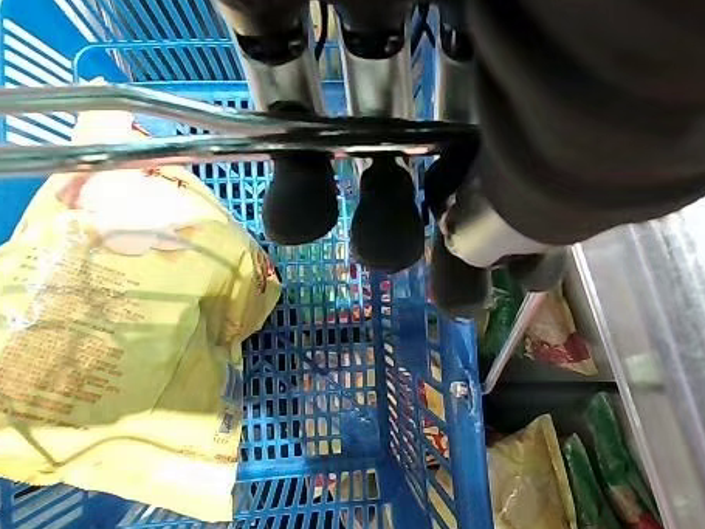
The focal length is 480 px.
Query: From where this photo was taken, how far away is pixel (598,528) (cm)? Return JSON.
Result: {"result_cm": 59.0}
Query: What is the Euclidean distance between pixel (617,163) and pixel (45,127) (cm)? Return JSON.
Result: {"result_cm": 32.8}
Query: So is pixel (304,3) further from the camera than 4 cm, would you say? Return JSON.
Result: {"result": true}
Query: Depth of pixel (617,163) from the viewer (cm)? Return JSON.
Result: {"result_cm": 5.9}
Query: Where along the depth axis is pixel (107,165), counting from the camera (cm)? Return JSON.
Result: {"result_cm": 10.3}
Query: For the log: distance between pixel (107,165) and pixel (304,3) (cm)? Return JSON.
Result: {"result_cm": 5.2}
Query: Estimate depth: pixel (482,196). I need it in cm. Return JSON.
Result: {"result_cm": 8.7}
